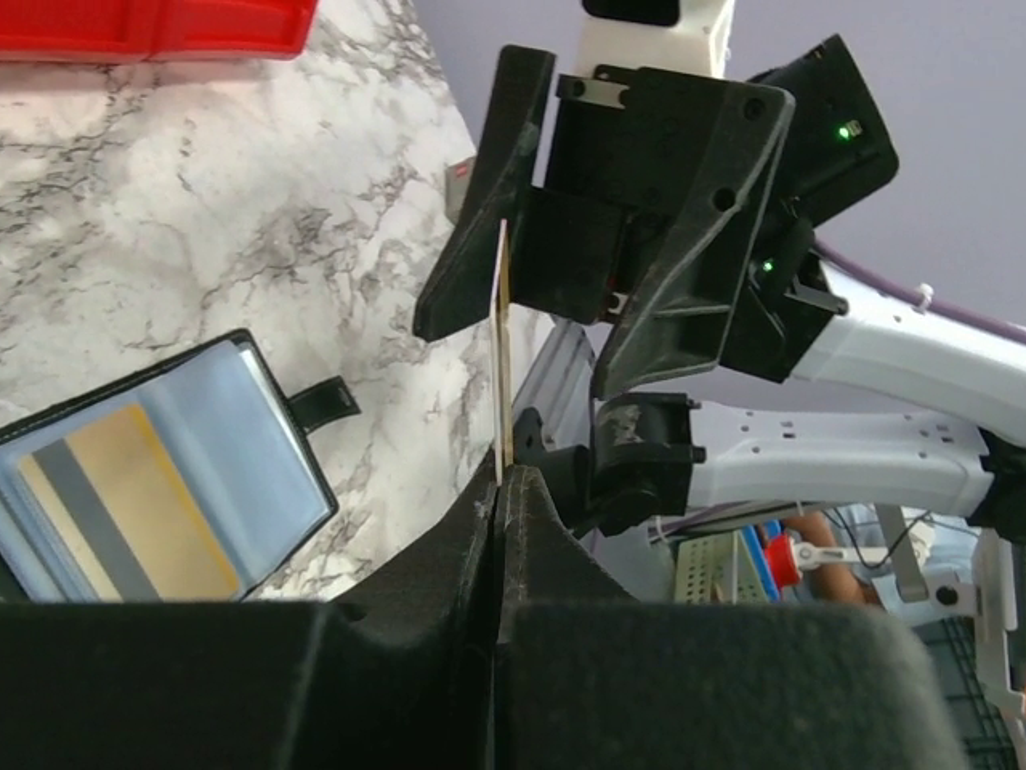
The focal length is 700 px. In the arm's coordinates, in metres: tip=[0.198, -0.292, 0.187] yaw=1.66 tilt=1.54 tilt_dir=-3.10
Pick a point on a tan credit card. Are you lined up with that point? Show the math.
Tan credit card: at (103, 480)
Going straight down, the gripper lands at: (4, 613)
Offset right in the image ≈ 0.005 m
Offset up in the image ≈ 0.047 m
Image right, in the arm's axes = (cos(yaw), sin(yaw)) = (cos(1.66), sin(1.66)) = (-0.089, 0.996)
Image up, in the arm's axes = (-sin(yaw), cos(yaw)) = (-0.996, -0.089)
Move = offset right × image right + offset up × image up = 0.005 × (-0.089, 0.996) + 0.047 × (-0.996, -0.089) = (-0.047, 0.001) m
New position = tip + move = (0.198, -0.292) + (-0.047, 0.001) = (0.151, -0.291) m
Length of the move = √((-0.047)² + 0.001²) = 0.047 m
Lined up (within 0.02 m)? 0.047 ≥ 0.02, so no
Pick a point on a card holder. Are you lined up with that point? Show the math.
Card holder: at (324, 401)
Going straight down, the gripper lands at: (4, 613)
Offset right in the image ≈ 0.090 m
Offset up in the image ≈ 0.133 m
Image right, in the arm's axes = (cos(yaw), sin(yaw)) = (cos(1.66), sin(1.66)) = (-0.089, 0.996)
Image up, in the arm's axes = (-sin(yaw), cos(yaw)) = (-0.996, -0.089)
Move = offset right × image right + offset up × image up = 0.090 × (-0.089, 0.996) + 0.133 × (-0.996, -0.089) = (-0.140, 0.078) m
New position = tip + move = (0.198, -0.292) + (-0.140, 0.078) = (0.058, -0.214) m
Length of the move = √((-0.140)² + 0.078²) = 0.160 m
Lined up (within 0.02 m)? 0.160 ≥ 0.02, so no
